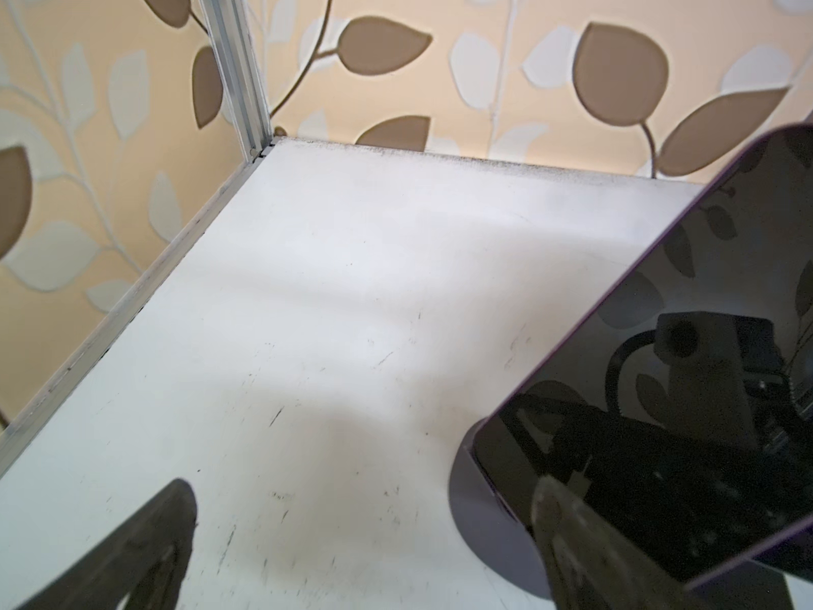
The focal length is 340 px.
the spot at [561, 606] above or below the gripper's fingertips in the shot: below
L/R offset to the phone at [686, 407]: 4 in to the right
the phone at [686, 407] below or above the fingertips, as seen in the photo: above
